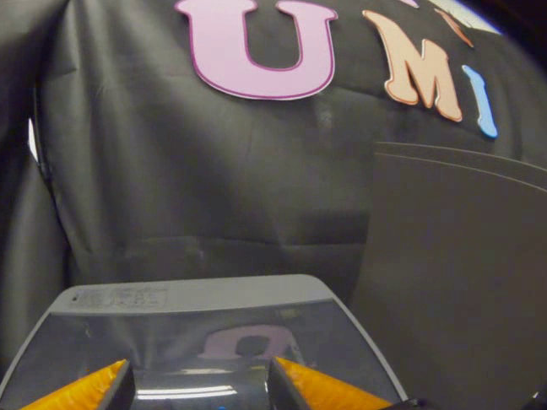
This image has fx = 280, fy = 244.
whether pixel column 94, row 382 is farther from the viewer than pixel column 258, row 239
No.
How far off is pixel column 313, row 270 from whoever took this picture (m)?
0.458 m.
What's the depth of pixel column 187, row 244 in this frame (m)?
0.397 m.
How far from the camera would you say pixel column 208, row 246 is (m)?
0.407 m.
